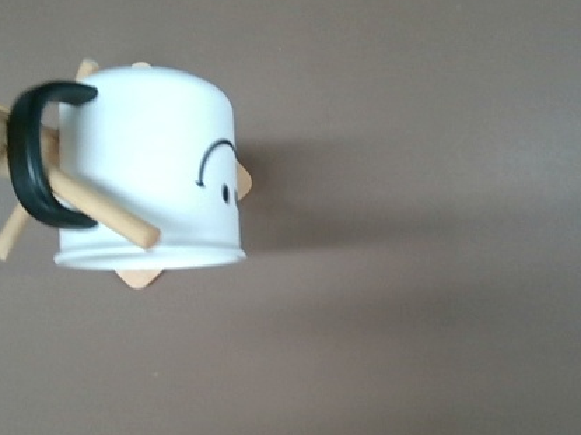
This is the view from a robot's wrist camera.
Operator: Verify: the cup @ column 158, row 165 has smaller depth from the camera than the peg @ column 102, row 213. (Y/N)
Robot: N
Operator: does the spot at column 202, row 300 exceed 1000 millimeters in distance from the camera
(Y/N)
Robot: N
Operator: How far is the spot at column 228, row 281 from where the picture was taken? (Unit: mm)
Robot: ~542 millimeters
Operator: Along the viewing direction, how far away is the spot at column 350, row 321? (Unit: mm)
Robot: ~548 millimeters
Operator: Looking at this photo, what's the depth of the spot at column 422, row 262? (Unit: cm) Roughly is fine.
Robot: ~55 centimeters
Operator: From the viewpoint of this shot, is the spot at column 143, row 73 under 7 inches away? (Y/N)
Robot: N
